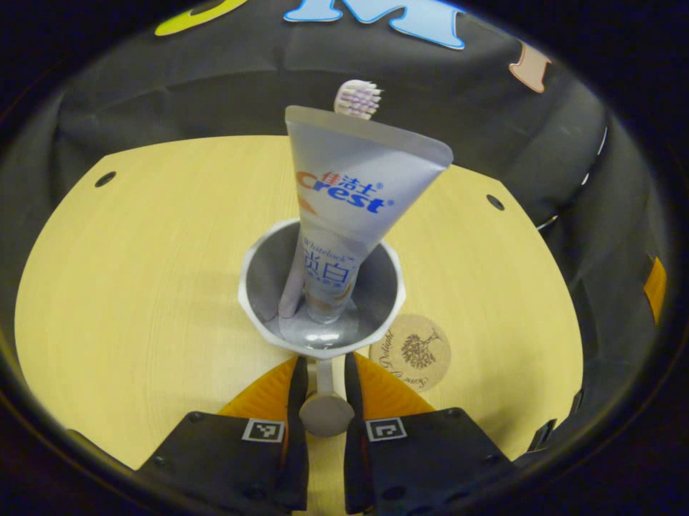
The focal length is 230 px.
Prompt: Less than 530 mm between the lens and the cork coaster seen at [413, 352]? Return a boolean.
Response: true

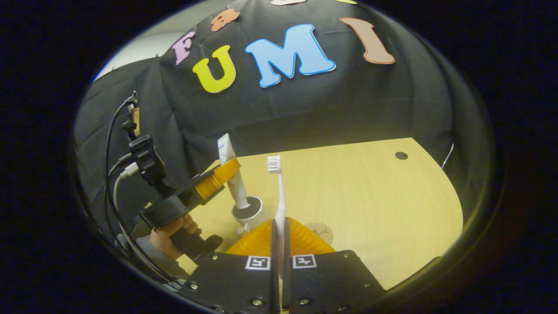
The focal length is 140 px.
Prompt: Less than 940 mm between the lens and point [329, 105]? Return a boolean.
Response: true

